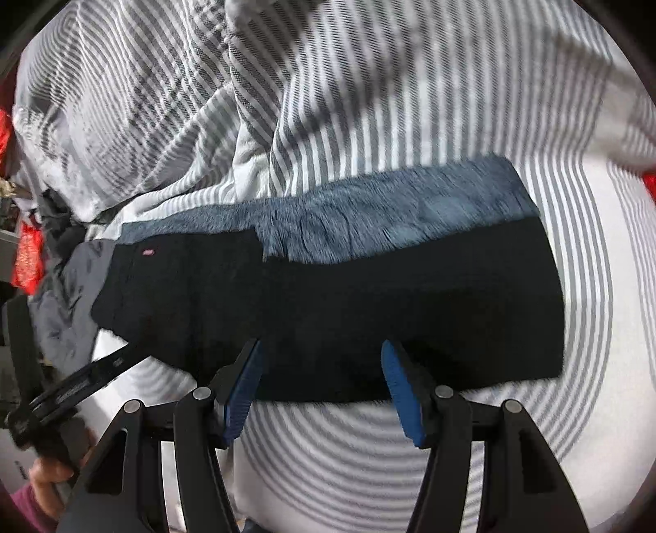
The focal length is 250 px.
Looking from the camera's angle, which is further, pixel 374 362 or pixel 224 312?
pixel 224 312

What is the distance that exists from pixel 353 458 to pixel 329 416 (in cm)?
5.0

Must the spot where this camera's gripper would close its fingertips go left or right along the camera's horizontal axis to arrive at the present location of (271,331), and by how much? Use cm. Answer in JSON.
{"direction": "left", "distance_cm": 5.0}

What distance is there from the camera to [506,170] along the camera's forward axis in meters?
0.17

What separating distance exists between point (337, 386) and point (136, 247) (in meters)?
0.38

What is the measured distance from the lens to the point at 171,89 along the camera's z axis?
20.6 cm

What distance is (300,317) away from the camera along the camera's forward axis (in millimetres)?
228

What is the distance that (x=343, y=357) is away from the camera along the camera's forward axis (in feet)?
0.68

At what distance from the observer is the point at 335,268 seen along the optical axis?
0.22m

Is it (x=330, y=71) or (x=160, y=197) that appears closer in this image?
(x=330, y=71)

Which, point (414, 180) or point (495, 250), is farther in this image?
point (414, 180)

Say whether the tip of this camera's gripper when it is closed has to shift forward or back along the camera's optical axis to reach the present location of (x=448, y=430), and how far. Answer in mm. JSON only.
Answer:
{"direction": "back", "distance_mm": 71}

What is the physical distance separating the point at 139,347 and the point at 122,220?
0.41 meters

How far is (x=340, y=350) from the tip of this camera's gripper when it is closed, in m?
0.08

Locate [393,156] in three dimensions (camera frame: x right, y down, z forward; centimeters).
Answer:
(6.7, -11.7, 21.3)

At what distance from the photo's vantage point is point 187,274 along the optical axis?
29.0 cm

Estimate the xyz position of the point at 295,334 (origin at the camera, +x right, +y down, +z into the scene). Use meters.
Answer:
(-0.025, 0.049, 0.226)

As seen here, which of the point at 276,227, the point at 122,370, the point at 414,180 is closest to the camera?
the point at 122,370

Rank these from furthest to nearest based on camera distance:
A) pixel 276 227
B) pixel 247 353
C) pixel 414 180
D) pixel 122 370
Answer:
pixel 276 227 > pixel 414 180 > pixel 122 370 > pixel 247 353

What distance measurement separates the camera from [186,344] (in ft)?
0.88

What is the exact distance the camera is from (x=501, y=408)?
63 millimetres

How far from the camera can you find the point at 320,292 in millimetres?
226

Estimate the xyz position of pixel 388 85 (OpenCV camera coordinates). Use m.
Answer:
(0.056, -0.167, 0.164)

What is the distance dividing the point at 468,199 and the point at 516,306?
10.0 cm

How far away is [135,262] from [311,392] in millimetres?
354

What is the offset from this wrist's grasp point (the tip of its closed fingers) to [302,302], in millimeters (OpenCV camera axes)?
(-20, -16, 101)

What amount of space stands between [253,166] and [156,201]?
0.23 meters
